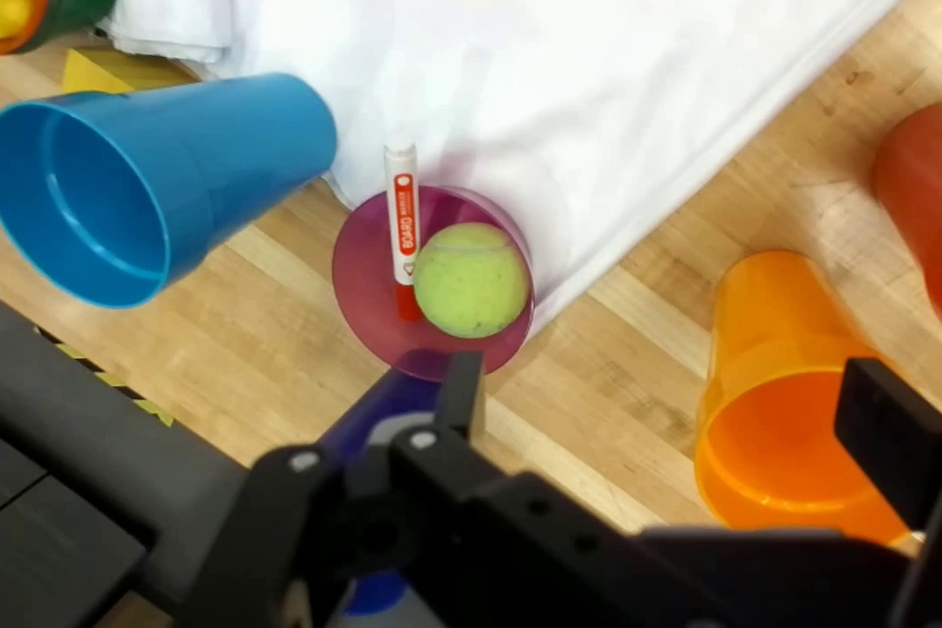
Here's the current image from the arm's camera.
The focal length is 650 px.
width (the pale green ball)	6.0 cm
Euclidean distance the white cloth @ 163,24 to the orange cup @ 779,476	38.9 cm
